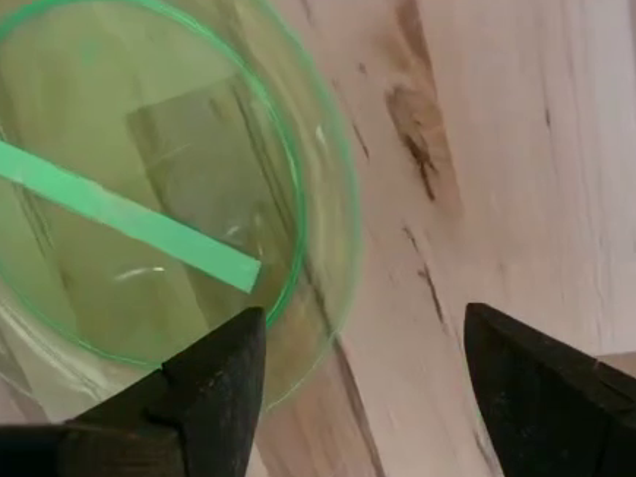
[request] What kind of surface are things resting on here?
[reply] They are on a light wooden surface with visible grain and darker knots.
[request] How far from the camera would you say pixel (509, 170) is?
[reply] 12.4 cm
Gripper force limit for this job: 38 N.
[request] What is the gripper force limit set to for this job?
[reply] 38 N
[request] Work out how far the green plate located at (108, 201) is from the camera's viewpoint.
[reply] 15.3 cm
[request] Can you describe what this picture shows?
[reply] A clear, green-tinted round dish or container with a bright green strip across it sits on a wooden surface, with two dark gripper fingers at the bottom of the view.
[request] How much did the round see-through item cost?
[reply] Can't tell from the photo.
